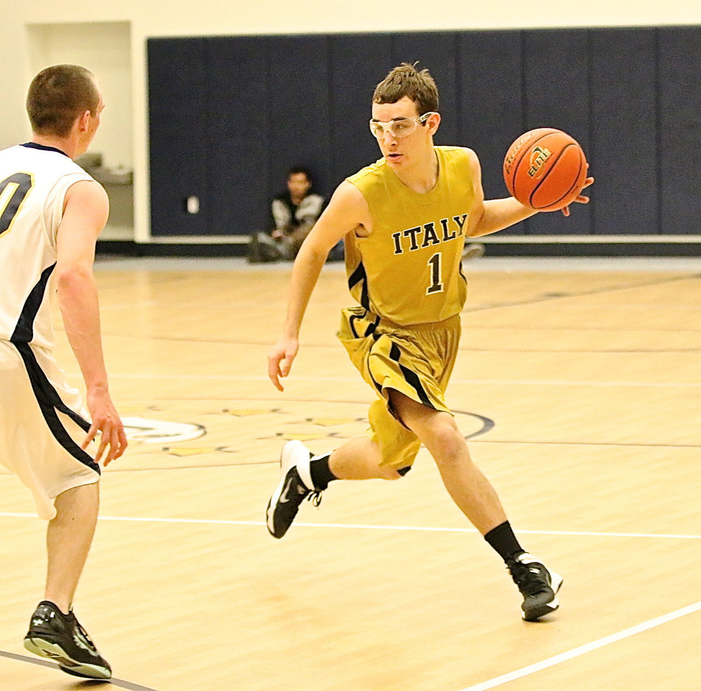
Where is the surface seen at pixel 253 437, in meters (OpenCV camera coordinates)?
(-0.45, 0.42, 13.41)

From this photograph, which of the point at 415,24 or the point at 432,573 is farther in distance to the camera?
the point at 415,24

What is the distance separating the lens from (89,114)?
7020 millimetres

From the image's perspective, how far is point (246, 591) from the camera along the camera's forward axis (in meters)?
8.54

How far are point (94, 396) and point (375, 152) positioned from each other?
28.5m

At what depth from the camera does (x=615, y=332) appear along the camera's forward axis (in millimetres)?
20641

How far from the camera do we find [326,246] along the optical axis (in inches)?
332

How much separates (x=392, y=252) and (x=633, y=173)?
25.2 metres

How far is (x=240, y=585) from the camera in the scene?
8664 mm

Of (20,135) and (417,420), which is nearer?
(417,420)

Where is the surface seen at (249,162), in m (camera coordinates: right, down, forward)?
(-1.25, -2.26, 35.66)

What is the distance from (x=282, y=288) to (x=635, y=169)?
6.81 metres

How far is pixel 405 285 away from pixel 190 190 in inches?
1082

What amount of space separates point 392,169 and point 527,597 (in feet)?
4.82

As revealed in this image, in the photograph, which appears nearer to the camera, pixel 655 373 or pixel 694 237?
pixel 655 373

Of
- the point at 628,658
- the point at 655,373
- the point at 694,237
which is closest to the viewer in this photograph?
the point at 628,658

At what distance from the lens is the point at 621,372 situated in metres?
17.1

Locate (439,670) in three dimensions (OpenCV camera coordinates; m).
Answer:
(0.22, 0.79, 7.06)

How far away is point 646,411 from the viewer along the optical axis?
14492mm

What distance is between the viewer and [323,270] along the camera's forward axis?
31094 millimetres

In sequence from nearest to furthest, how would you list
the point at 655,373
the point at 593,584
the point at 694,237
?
1. the point at 593,584
2. the point at 655,373
3. the point at 694,237

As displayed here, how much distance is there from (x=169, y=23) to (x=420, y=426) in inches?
1090

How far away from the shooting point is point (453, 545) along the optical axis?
376 inches
